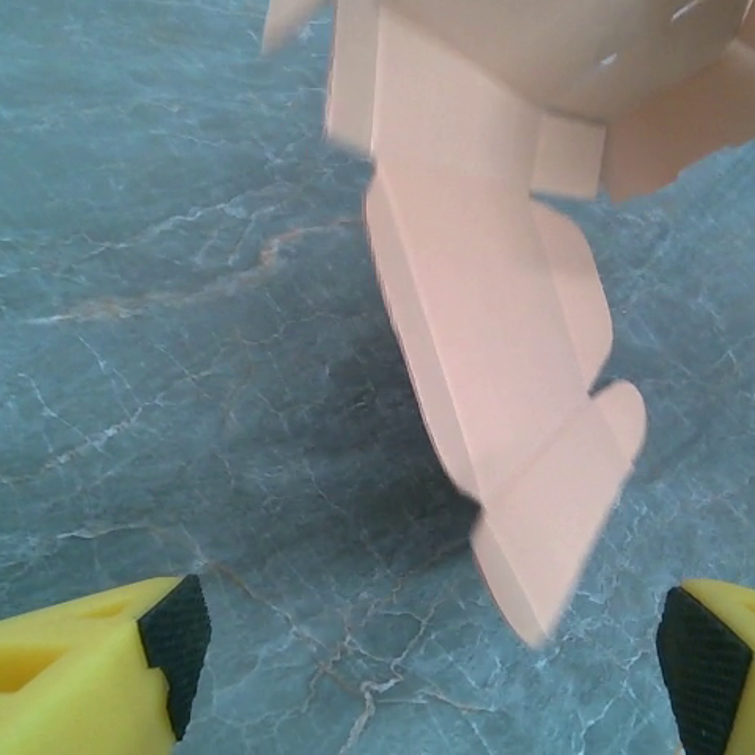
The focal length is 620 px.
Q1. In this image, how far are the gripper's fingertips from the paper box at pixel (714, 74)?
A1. 25.1 cm.

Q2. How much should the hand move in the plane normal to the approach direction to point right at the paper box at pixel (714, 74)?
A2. Right: 11.3 cm and up: 7.5 cm.

